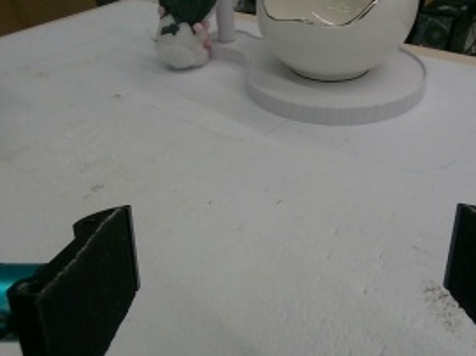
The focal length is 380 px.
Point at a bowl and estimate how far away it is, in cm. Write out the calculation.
Position in the image: (332, 37)
Endpoints: (264, 40), (404, 40)
Span in pixels = 404 - 264 = 140 px
Actual span: about 11.4 cm
Distance = focal length * actual span / span in pixels = 380 * 11.4 / 140 = 30.9 cm
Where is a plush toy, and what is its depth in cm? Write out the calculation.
Position in the image: (181, 39)
Endpoints: (159, 31), (208, 35)
Span in pixels = sqrt((208 - 159)^2 + (35 - 31)^2) = 49 px
Actual span: about 4.9 cm
Distance = focal length * actual span / span in pixels = 380 * 4.9 / 49 = 38.0 cm
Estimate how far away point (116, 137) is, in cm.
31.3
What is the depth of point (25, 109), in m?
0.361
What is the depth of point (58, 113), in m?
0.351
